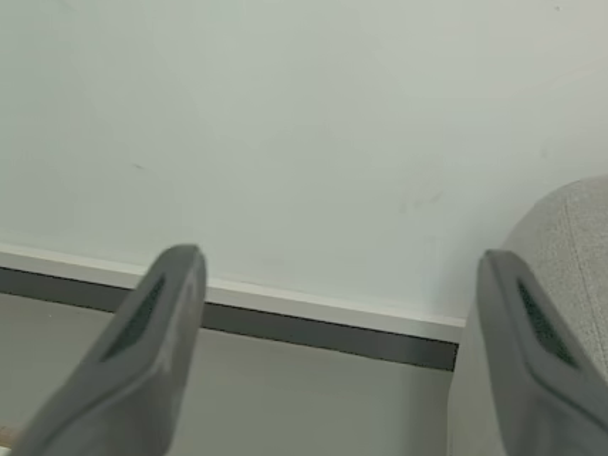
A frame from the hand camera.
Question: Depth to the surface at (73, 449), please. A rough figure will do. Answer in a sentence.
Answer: Seen from the camera, the surface at (73, 449) lies at a depth of 7 centimeters.

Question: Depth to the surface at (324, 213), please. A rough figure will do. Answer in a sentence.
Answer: Seen from the camera, the surface at (324, 213) lies at a depth of 71 centimeters.

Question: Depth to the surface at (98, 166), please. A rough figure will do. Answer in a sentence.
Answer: Seen from the camera, the surface at (98, 166) lies at a depth of 73 centimeters.

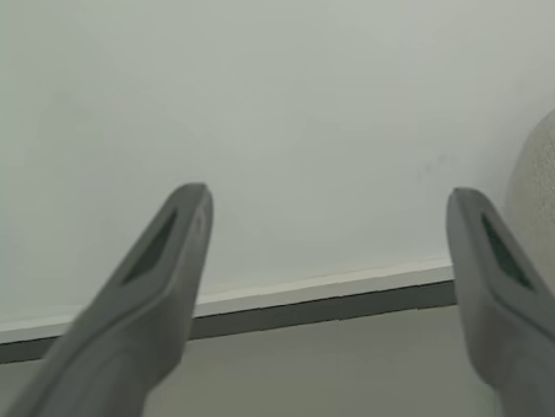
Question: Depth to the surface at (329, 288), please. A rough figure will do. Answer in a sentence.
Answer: Seen from the camera, the surface at (329, 288) lies at a depth of 76 centimeters.

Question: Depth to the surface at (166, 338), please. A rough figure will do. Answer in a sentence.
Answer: Seen from the camera, the surface at (166, 338) lies at a depth of 9 centimeters.

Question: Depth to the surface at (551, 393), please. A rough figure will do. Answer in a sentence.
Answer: Seen from the camera, the surface at (551, 393) lies at a depth of 7 centimeters.

